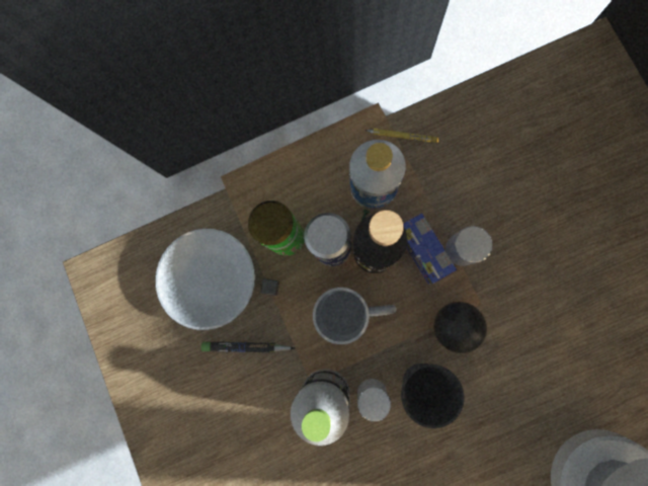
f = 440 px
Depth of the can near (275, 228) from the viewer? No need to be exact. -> 504 millimeters
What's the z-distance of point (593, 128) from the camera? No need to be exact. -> 630 millimeters
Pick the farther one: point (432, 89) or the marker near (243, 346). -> point (432, 89)
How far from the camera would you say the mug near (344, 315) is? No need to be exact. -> 615 millimeters
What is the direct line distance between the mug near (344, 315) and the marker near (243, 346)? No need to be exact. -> 147 millimeters
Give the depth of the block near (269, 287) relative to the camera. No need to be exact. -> 610 millimeters
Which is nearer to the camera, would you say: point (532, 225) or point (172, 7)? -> point (532, 225)
